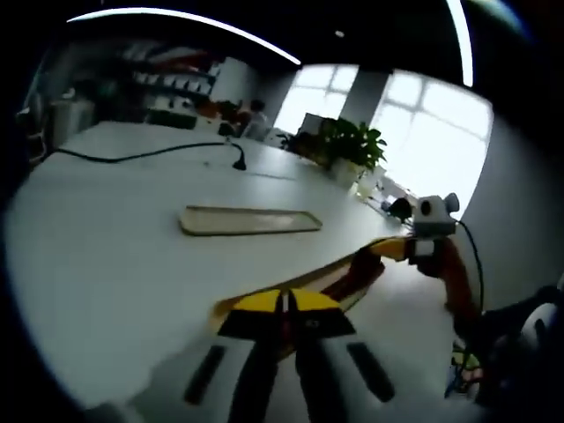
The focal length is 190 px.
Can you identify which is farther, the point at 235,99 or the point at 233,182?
the point at 235,99

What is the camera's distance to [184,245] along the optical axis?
16.5cm

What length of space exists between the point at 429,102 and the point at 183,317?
2930 millimetres

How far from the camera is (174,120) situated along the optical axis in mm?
2768

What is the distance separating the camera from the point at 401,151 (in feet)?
6.70

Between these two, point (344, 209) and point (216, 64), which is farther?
point (216, 64)

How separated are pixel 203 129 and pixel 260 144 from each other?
1.77 meters

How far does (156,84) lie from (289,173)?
450.4cm

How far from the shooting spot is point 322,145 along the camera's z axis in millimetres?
975

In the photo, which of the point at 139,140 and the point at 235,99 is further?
the point at 235,99

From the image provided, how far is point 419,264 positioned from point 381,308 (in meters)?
0.10

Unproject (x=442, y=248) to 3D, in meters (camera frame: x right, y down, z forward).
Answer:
(0.227, 0.058, 0.194)

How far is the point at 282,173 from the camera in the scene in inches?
23.85

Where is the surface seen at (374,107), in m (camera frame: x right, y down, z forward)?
(1.300, -1.520, 2.244)

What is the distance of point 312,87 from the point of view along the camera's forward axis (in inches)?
124.93

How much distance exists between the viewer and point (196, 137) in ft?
2.19

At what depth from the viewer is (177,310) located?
4.02 inches

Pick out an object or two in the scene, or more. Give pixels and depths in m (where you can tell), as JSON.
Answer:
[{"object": "black cable", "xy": [141, 156]}, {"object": "brown wooden utensil", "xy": [359, 268], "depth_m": 0.204}, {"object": "white table", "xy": [107, 247]}]
